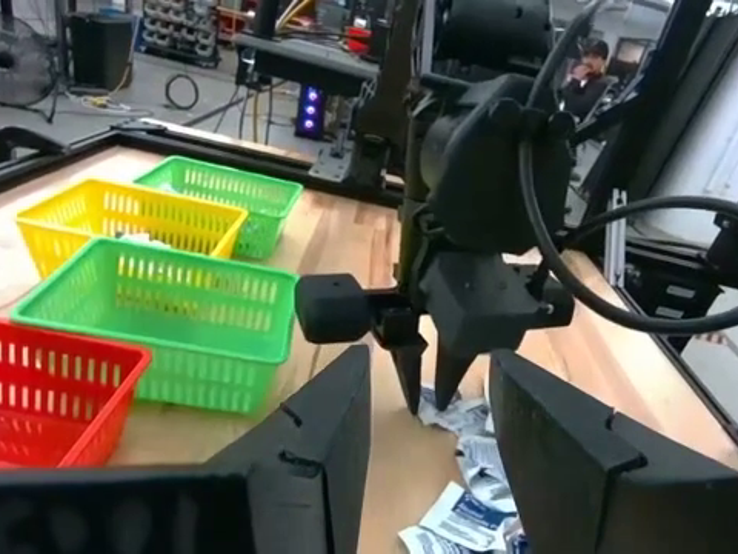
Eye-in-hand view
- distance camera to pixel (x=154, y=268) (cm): 38.9
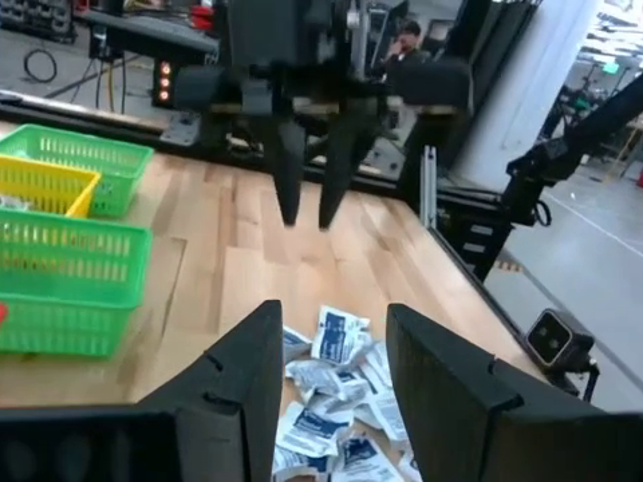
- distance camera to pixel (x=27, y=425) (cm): 3.4
